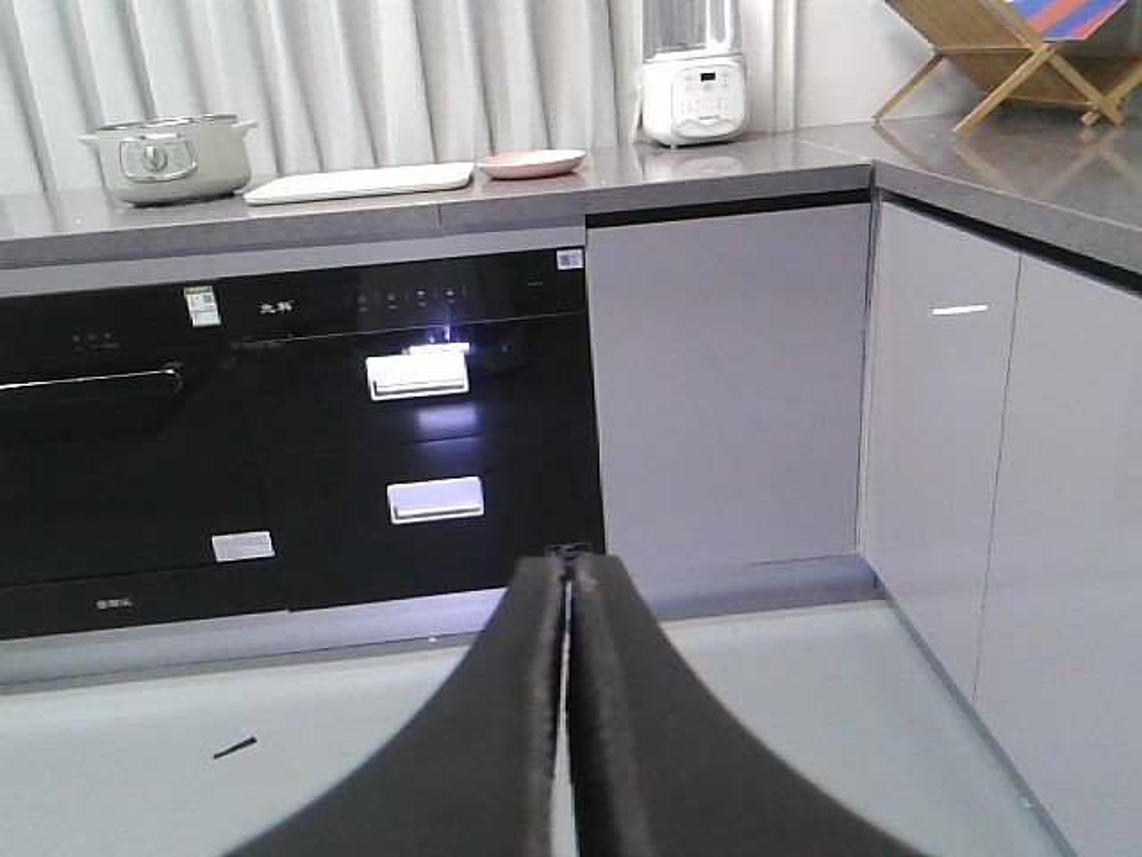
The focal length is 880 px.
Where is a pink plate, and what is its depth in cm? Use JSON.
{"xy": [518, 165], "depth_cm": 153.2}
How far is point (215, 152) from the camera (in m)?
1.56
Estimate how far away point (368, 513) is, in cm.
158.4
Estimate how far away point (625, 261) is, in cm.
143.5
